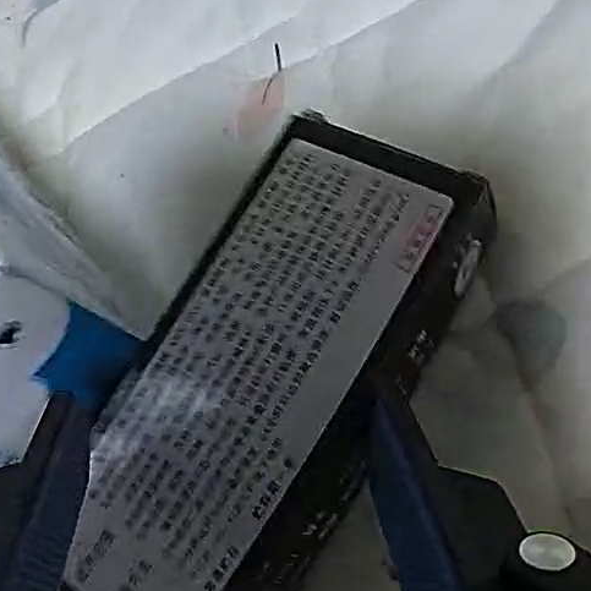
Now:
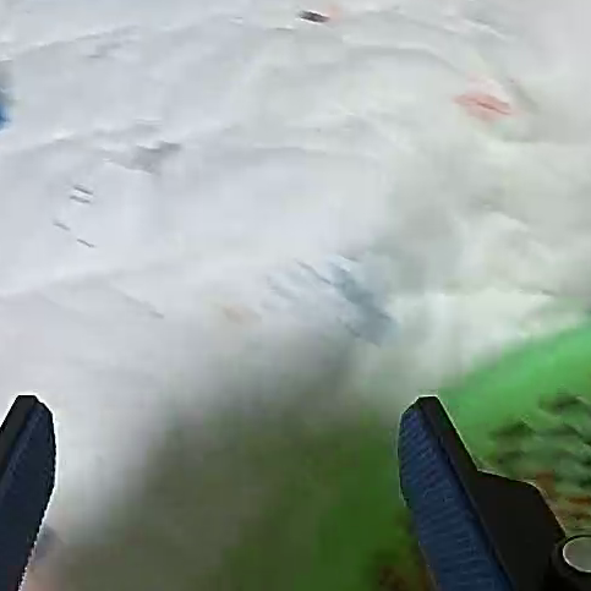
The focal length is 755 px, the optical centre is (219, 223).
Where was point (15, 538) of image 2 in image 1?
on the gripper
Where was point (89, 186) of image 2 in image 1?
hidden
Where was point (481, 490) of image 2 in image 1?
on the gripper
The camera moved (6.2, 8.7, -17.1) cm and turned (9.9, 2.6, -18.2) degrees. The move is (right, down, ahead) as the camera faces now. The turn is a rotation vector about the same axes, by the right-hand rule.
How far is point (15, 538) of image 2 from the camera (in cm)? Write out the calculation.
Same point in image 1: it moves with the camera, so can't triangulate
Depth by eye ~ 9.4 cm
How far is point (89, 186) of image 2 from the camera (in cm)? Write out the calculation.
Same point in image 1: hidden, so can't triangulate
Depth by eye ~ 29.2 cm
